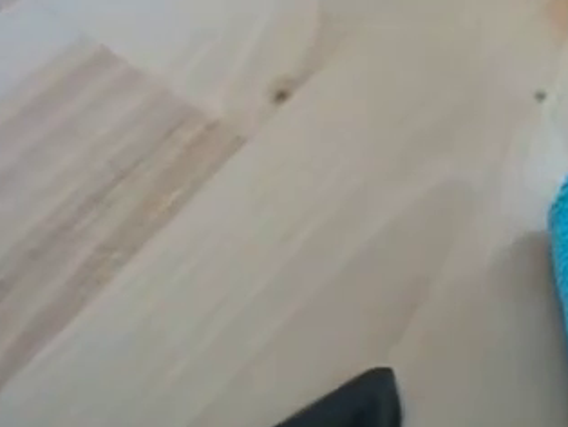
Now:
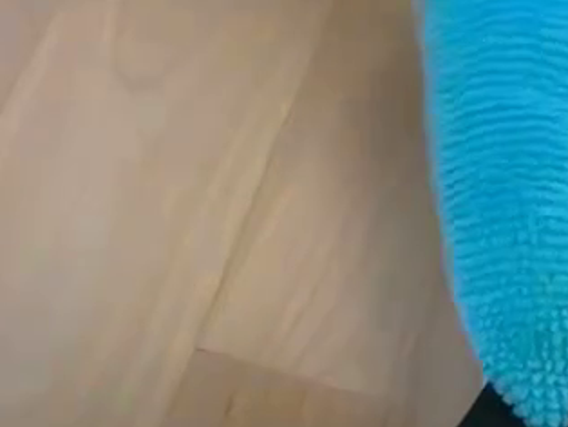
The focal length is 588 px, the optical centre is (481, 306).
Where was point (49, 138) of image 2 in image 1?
[474, 303]
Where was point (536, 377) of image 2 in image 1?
moved
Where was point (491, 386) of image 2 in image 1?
on the gripper
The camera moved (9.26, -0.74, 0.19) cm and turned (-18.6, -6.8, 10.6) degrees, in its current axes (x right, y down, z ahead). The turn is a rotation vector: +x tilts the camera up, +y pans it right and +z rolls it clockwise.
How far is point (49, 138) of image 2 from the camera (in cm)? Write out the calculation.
Match in image 1: (474, 303)
Lens distortion: too large to triangulate
Depth by eye ≈ 11.2 cm
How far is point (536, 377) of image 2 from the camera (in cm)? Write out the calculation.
Match in image 1: it moved, so can't triangulate
Depth by eye ≈ 9.2 cm
